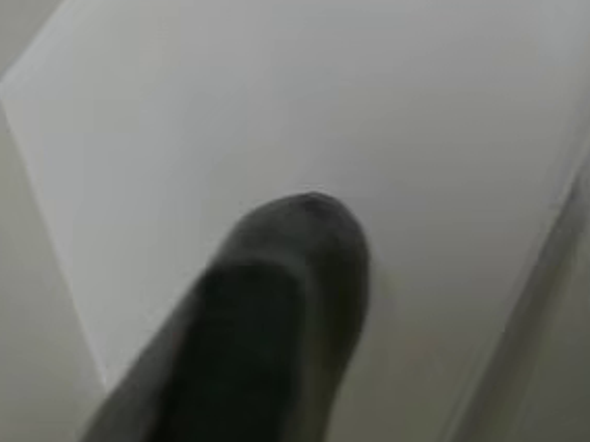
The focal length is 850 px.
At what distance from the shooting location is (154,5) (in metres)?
0.193

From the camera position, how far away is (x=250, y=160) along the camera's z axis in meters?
0.150

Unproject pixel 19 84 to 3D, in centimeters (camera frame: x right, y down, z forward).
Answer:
(-6.1, -3.1, 20.0)

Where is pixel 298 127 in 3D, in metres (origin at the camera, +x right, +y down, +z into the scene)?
(0.001, -0.017, 0.150)

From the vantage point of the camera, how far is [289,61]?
16.4 centimetres

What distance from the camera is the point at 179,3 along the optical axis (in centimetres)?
19.0

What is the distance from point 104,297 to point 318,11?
0.223ft

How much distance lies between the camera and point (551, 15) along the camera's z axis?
13.7 centimetres

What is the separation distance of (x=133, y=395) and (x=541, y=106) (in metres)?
0.083

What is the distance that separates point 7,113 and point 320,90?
7.9 cm

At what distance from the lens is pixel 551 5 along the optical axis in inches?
5.45

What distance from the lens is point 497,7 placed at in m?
0.144

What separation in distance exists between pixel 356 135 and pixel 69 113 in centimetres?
7.2

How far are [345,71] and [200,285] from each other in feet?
0.284

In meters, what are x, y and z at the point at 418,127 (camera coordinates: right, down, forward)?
(0.020, -0.015, 0.137)

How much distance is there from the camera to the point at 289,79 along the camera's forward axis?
0.160 metres

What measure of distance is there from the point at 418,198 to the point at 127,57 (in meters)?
0.087

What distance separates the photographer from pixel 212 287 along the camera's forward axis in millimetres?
75
